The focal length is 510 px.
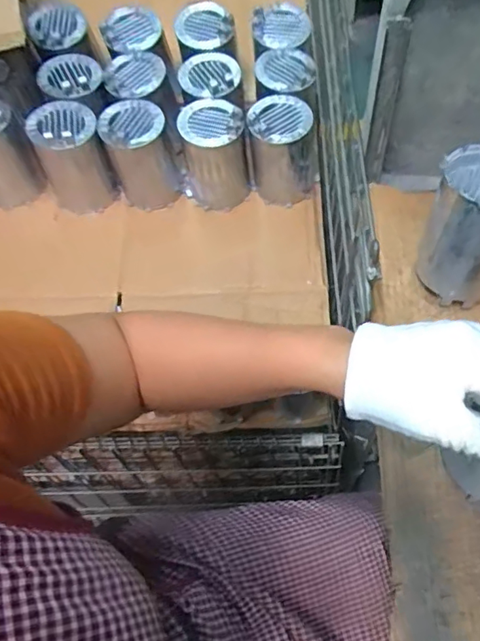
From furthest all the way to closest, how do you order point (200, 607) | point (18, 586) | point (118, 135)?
point (118, 135)
point (200, 607)
point (18, 586)

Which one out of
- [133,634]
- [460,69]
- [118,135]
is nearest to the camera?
[133,634]

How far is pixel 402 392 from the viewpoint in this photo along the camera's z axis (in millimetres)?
292

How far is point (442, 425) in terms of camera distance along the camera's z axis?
0.925 ft

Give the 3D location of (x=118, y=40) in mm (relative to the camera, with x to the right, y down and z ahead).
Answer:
(-165, -397, 866)

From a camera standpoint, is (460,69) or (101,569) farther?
(460,69)

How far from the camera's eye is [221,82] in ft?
2.559

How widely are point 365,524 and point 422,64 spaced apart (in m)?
0.507

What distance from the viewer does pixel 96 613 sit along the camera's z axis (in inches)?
10.83

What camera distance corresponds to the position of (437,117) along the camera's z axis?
56.6 centimetres

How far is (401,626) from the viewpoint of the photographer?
0.372 metres

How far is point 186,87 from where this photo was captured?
31.59 inches

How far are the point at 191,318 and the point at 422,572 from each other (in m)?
0.284

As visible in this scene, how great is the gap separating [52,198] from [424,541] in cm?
69.5

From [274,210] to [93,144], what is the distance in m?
0.256

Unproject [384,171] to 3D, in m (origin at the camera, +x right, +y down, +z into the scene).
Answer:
(0.181, -0.175, 0.640)

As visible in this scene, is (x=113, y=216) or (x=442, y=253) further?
(x=113, y=216)

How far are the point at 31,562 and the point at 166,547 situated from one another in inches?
10.27

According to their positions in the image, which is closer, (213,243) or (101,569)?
(101,569)

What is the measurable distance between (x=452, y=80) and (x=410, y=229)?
0.502ft

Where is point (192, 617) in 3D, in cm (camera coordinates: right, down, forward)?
(-4.2, 26.9, 43.6)

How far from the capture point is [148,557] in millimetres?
489

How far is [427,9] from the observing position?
477 mm
